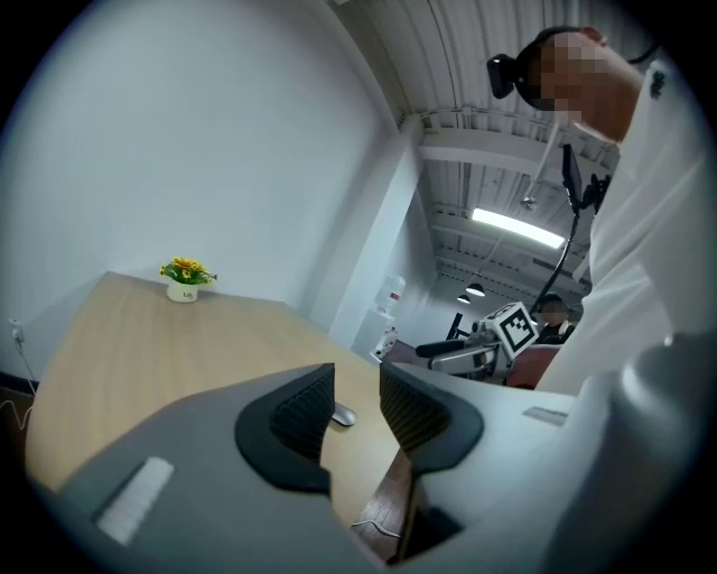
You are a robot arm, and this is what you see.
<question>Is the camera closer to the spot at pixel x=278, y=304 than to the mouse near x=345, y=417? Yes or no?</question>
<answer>No</answer>
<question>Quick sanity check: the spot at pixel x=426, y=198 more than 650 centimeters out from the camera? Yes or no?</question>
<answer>No</answer>
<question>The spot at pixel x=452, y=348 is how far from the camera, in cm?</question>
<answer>Looks like 29 centimeters.</answer>
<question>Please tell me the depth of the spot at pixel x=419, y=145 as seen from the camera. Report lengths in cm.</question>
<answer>Approximately 166 centimeters.</answer>
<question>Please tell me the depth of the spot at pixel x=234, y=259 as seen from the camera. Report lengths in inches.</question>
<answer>It's roughly 32 inches from the lens.</answer>
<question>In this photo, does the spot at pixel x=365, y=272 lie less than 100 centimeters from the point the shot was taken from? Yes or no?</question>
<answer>No</answer>
